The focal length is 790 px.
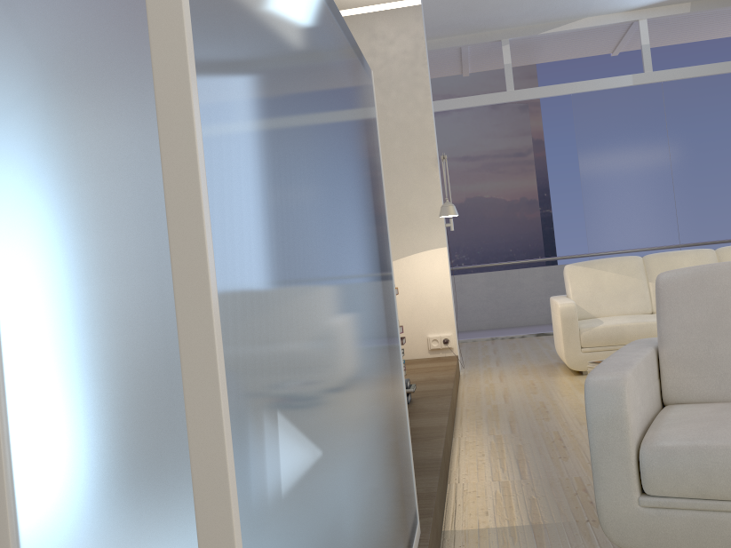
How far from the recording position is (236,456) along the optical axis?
29.7 inches

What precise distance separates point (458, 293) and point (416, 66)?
4269mm

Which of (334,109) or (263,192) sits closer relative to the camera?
(263,192)

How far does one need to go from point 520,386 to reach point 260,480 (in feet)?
17.0

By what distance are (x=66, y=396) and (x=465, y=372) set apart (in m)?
6.21

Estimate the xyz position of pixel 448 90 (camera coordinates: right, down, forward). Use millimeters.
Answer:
(1651, -3639, 15542)

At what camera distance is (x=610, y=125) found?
29.6ft

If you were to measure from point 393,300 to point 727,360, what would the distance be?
4.17 ft

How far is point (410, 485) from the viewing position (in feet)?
7.41

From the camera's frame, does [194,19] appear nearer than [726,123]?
Yes

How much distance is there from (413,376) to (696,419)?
3313 millimetres

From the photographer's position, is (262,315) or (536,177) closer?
(262,315)

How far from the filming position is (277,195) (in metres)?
1.02

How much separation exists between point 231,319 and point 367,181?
1234 mm

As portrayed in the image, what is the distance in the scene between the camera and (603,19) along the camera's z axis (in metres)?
8.99

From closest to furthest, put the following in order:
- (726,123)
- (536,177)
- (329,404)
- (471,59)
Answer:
(329,404) < (726,123) < (471,59) < (536,177)

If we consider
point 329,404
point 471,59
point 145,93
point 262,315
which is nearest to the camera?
point 145,93

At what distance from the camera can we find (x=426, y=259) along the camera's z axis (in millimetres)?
6745

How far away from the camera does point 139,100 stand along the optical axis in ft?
2.41

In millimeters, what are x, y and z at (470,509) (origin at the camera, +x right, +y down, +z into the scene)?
(405, 910, 3085)

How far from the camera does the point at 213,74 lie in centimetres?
80

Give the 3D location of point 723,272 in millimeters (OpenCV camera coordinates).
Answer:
(1279, -7, 2851)

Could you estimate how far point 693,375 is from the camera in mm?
2801
